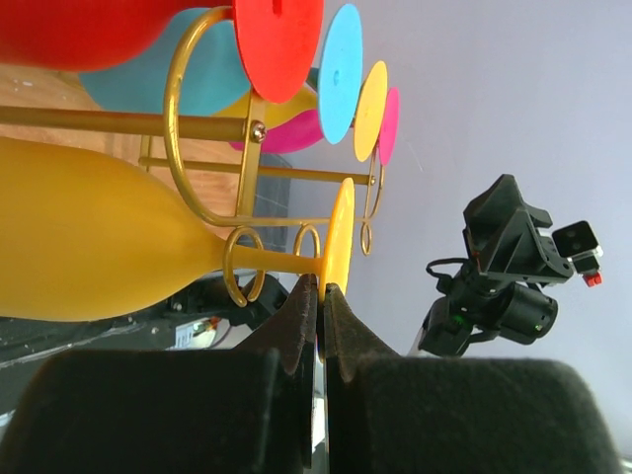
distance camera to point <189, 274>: 162 millimetres
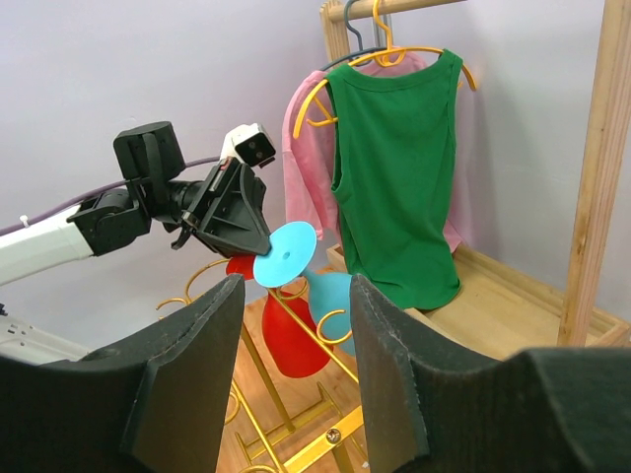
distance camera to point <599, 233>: 457 millimetres
